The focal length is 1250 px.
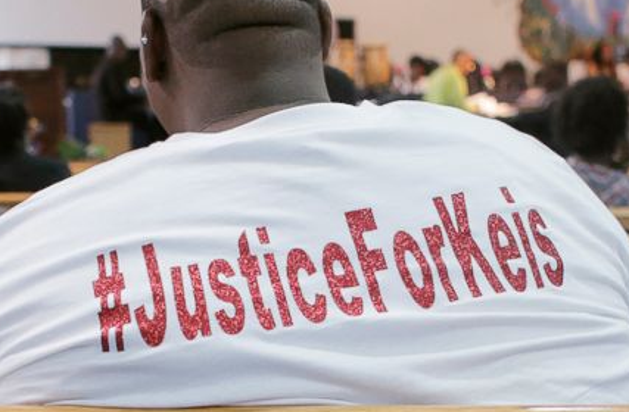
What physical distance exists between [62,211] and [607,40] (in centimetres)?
1199

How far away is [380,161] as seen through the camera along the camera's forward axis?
1.03m

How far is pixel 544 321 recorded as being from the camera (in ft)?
3.29

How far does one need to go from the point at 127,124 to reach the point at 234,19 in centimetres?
677

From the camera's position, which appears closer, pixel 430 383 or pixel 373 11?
pixel 430 383

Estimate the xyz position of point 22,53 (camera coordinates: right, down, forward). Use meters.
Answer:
(-2.61, -1.37, 11.61)

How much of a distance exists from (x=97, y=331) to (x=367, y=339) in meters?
0.20

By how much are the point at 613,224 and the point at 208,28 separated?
1.40ft

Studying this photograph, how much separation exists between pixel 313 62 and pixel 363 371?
1.34 ft

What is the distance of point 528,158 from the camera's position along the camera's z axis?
110 cm

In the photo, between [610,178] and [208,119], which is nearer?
[208,119]

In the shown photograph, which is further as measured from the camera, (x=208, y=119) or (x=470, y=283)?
(x=208, y=119)

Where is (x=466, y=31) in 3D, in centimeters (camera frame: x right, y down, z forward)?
(152, -175, 1252)

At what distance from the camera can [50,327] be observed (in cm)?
96

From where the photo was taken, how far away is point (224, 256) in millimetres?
965

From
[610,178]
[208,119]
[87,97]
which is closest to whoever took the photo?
[208,119]

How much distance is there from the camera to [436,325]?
0.96 metres

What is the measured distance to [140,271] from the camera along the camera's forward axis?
96 centimetres

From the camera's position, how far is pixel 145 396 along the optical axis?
92cm

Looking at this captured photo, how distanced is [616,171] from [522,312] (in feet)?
8.16

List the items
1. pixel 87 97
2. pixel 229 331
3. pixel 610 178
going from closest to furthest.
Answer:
1. pixel 229 331
2. pixel 610 178
3. pixel 87 97

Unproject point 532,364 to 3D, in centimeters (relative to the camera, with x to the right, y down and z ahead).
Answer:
(17, 13, 99)

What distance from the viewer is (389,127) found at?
1052 mm
